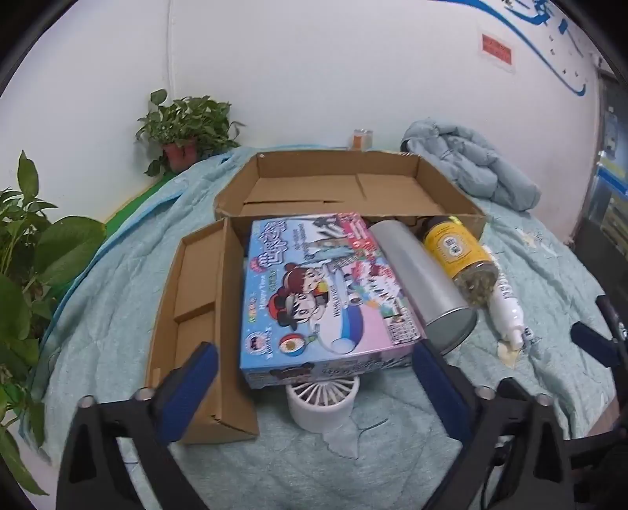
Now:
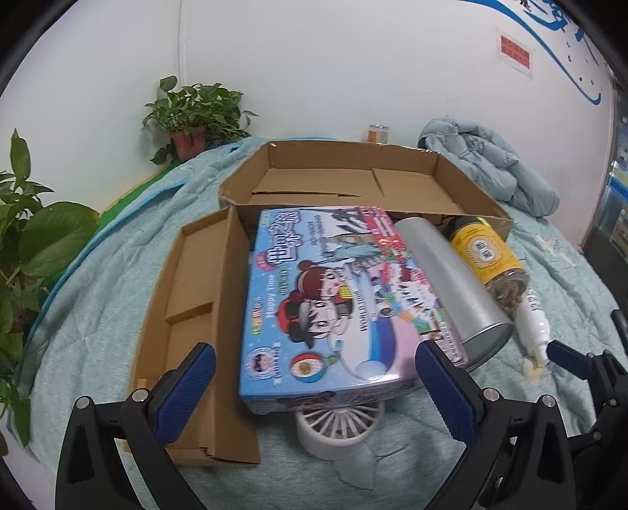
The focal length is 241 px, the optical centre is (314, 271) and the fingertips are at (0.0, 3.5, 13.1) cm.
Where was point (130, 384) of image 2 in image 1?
[145, 377]
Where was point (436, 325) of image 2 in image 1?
[398, 310]
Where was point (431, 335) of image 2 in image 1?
[393, 318]
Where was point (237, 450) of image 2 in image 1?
[240, 420]
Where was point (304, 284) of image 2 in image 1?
[289, 282]
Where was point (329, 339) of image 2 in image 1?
[309, 323]
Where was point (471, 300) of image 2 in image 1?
[436, 290]
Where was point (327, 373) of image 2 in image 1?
[307, 349]
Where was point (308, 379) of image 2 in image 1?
[293, 354]
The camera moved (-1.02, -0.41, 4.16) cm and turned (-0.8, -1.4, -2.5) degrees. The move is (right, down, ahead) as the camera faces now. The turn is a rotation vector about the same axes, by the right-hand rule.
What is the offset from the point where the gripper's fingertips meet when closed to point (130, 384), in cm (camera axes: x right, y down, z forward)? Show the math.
In image 1: (145, 377)
Lens distortion: too large to triangulate
Depth ≈ 12.9 cm
Right of the camera ≈ -14.1 cm
Down from the camera ≈ 8.7 cm
Offset = (right, down, depth) - fingertips = (-14.1, 8.7, 12.9) - (0.0, 3.5, 13.1) = (-14.1, 5.2, -0.2) cm
Between the fingers? no
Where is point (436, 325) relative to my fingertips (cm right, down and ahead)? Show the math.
In image 1: (398, 310)
Lens distortion: too large to triangulate
Depth ≈ 15.3 cm
Right of the camera ≈ 8.7 cm
Down from the camera ≈ 3.8 cm
Offset = (right, down, depth) - fingertips = (8.7, 3.8, 15.3) - (0.0, 3.5, 13.1) = (8.7, 0.3, 2.2) cm
Between the fingers? no
